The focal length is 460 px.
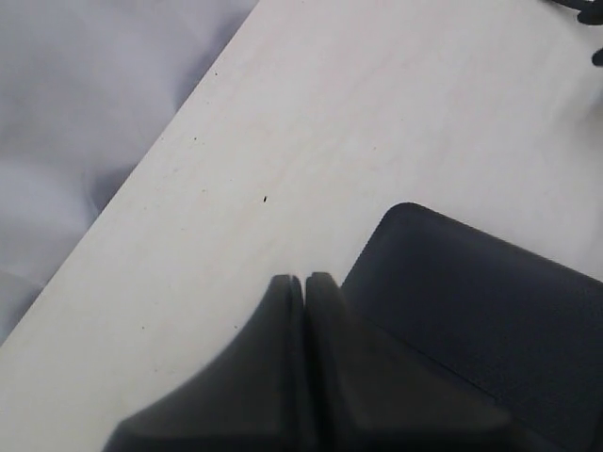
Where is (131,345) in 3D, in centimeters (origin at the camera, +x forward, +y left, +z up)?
(33.6, 12.1, -10.1)

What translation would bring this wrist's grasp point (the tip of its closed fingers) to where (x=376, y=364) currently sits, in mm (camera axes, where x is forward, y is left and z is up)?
(-47, -10, 7)

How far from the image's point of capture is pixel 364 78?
362mm

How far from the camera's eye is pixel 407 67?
0.349m

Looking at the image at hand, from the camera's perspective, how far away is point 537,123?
11.28 inches

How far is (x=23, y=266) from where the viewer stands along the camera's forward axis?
379 mm

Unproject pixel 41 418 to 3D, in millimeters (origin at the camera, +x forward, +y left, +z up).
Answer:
(340, 187, -155)

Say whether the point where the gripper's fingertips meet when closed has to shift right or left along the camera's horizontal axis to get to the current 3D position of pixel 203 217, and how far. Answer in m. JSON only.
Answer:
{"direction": "left", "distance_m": 0.078}

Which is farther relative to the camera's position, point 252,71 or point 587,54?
point 252,71

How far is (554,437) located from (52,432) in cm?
32.1

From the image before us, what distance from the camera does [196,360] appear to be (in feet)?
1.012

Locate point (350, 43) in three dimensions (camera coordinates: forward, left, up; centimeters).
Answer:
(38.5, -4.2, 13.4)

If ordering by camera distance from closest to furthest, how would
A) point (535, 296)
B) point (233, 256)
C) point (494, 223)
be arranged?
1. point (535, 296)
2. point (494, 223)
3. point (233, 256)

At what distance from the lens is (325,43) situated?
0.398 metres

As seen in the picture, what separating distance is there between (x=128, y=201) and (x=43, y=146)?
0.078m

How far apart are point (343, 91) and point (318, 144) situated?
49mm

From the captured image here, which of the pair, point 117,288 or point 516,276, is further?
point 117,288

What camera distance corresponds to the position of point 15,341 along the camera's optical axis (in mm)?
386

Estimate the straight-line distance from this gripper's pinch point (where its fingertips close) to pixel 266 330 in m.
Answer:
0.036

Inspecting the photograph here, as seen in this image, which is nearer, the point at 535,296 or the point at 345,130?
the point at 535,296

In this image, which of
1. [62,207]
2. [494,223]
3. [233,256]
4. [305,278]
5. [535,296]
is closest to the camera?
[305,278]

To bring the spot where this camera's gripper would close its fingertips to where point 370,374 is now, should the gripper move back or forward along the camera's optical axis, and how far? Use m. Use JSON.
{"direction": "back", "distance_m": 0.050}

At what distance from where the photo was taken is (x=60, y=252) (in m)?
0.400

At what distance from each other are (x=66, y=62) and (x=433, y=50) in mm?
273

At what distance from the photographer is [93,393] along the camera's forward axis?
1.084ft

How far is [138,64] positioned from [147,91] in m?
0.025

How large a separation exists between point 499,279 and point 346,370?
159 millimetres
